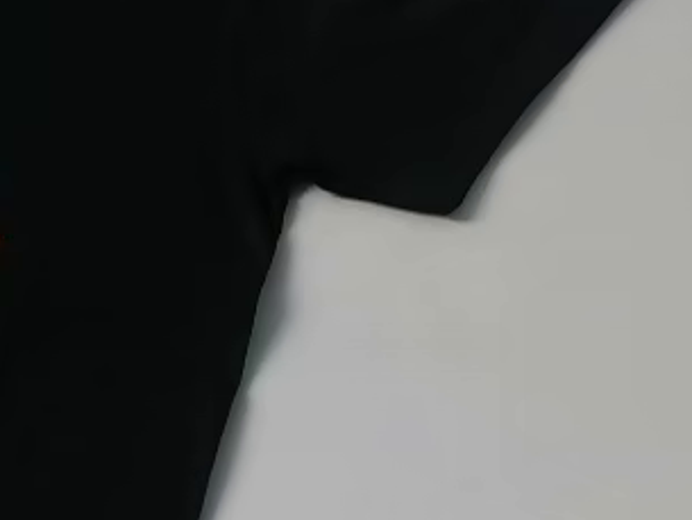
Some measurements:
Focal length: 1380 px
point 473,389 distance from point 103,219 (cm):
16
point 216,71 depth value (cm):
59
3D dist point 271,280 to point 547,368 (cm):
11
depth order point 568,477 vs point 103,219 - farther:
point 103,219
point 271,280 z distance from camera (cm):
51
point 19,300 camera range (cm):
51
